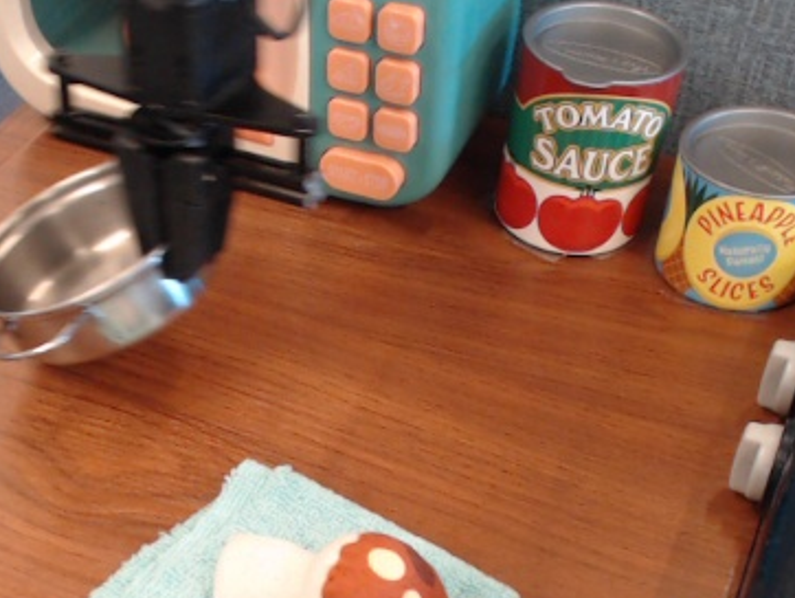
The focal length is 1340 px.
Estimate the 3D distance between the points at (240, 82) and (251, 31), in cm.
1.7
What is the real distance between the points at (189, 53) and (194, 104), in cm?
1.7
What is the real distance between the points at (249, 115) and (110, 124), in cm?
6.0
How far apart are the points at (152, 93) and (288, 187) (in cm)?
5.4
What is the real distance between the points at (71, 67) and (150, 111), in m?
0.040
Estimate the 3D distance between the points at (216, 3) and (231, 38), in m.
0.017
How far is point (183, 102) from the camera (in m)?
0.435
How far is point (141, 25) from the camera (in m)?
0.426
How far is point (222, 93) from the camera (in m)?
0.444
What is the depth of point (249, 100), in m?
0.444
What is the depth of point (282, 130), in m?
0.429
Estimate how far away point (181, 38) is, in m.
0.422
